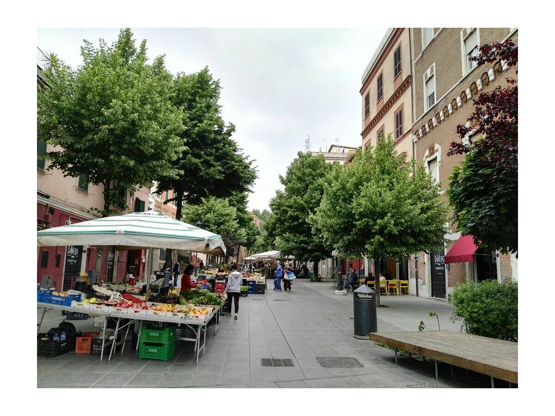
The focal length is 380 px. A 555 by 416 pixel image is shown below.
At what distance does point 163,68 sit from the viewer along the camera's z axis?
49.8ft

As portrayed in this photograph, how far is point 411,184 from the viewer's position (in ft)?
50.6

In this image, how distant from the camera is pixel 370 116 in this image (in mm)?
28875

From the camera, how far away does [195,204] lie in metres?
23.9

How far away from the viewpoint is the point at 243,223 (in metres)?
46.7

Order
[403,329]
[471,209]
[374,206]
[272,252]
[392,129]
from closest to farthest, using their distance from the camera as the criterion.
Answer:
[471,209], [403,329], [374,206], [392,129], [272,252]

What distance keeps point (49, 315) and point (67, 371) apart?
6313 mm

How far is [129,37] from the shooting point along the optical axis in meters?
14.3

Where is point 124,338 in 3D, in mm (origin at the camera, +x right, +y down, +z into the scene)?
(-2947, 2510, 7355)

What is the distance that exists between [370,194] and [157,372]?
10557 millimetres

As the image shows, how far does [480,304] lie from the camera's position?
7391 millimetres

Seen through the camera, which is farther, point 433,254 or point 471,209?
point 433,254

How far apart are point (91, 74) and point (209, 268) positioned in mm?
19066

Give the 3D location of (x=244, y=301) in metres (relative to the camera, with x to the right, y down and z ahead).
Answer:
(-1.48, 4.24, 17.36)

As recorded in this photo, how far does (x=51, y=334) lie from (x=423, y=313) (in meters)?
12.1

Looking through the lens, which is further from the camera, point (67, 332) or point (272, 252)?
point (272, 252)

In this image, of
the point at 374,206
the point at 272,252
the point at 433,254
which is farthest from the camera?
the point at 272,252

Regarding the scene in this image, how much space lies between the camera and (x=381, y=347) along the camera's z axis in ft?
26.9

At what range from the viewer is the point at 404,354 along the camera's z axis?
24.8ft

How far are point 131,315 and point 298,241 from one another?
1036 inches

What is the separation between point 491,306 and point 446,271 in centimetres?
1139

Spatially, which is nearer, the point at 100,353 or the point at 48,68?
the point at 100,353

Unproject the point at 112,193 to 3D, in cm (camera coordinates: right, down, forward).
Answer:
(-546, -48, 1264)
